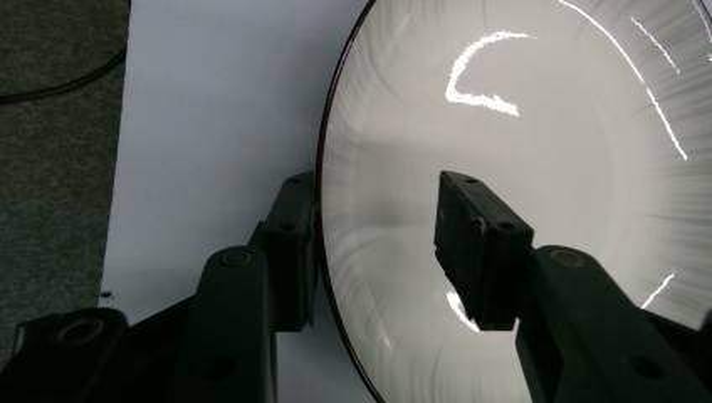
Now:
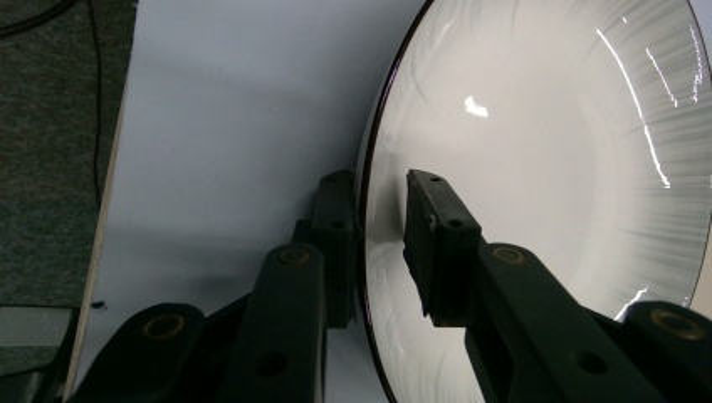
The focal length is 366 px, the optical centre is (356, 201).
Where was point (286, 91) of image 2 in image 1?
[262, 100]
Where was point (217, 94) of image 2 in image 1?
[200, 108]
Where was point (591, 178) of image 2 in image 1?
[599, 162]
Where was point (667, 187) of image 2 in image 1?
[690, 165]
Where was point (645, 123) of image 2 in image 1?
[655, 100]
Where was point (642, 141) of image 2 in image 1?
[654, 119]
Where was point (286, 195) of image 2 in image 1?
[268, 194]
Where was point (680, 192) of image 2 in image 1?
[707, 169]
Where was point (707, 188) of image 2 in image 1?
out of view
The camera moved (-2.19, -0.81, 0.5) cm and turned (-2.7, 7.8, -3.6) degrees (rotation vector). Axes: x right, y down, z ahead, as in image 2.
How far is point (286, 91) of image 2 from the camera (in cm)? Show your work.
In image 1: (262, 100)
Lens distortion: small
With the camera's turn undone = (262, 100) rotated by (2.7, -7.8, 3.6) degrees = (212, 68)
Disparity in x = 212 − 286 = -74 px
Pixels from centre = 212 − 356 = -144 px
Depth = (focal length × move right − pixels from centre × move ahead) / disparity = (366 × (-2.19) − (-144) × 0.5) / (-74) = (-801.54 − (-72)) / (-74) = -729.54 / (-74) = 9.9 cm
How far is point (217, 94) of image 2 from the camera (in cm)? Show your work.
In image 1: (200, 108)
Lens distortion: small
With the camera's turn undone = (200, 108) rotated by (2.7, -7.8, 3.6) degrees = (142, 70)
Disparity in x = 142 − 217 = -75 px
Pixels from centre = 142 − 356 = -214 px
Depth = (focal length × move right − pixels from centre × move ahead) / disparity = (366 × (-2.19) − (-214) × 0.5) / (-75) = (-801.54 − (-107)) / (-75) = -694.54 / (-75) = 9.3 cm
